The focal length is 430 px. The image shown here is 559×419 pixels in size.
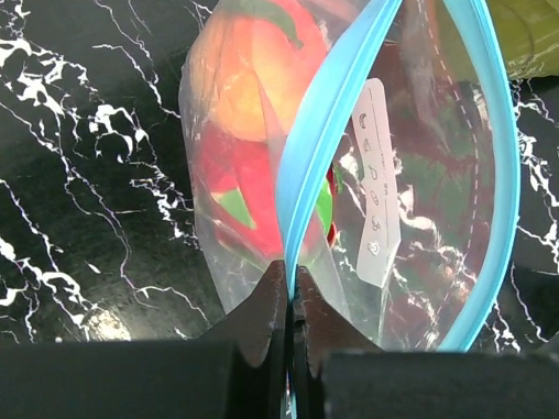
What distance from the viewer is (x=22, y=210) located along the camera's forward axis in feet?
1.054

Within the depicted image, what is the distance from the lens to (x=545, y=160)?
0.411 m

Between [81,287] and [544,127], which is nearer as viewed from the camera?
[81,287]

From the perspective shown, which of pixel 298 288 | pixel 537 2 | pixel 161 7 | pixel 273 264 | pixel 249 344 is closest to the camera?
pixel 249 344

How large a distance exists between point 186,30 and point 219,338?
0.321 metres

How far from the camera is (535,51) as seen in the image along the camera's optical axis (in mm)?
296

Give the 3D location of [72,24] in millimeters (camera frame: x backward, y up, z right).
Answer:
(-332, 140, -157)

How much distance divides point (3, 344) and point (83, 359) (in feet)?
1.139

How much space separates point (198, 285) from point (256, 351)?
0.903 feet

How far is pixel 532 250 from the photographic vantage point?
1.332 feet

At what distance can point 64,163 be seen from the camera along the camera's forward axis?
12.91 inches

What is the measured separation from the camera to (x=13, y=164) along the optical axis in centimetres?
32.1

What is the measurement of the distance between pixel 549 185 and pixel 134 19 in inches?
16.01

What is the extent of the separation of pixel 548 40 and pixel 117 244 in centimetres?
33.7

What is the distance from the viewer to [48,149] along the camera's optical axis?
32.6 cm

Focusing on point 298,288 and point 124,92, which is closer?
point 298,288

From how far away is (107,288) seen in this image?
0.331 meters

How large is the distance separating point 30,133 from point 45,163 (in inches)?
0.95

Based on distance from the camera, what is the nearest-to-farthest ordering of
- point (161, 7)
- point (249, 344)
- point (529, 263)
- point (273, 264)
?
point (249, 344) → point (273, 264) → point (161, 7) → point (529, 263)

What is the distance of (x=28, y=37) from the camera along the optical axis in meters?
0.326

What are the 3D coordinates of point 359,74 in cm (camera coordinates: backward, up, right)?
(-9.0, 2.8, 1.7)

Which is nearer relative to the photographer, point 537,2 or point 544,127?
point 537,2

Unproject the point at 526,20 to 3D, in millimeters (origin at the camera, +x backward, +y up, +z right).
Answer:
(-259, 117, 152)
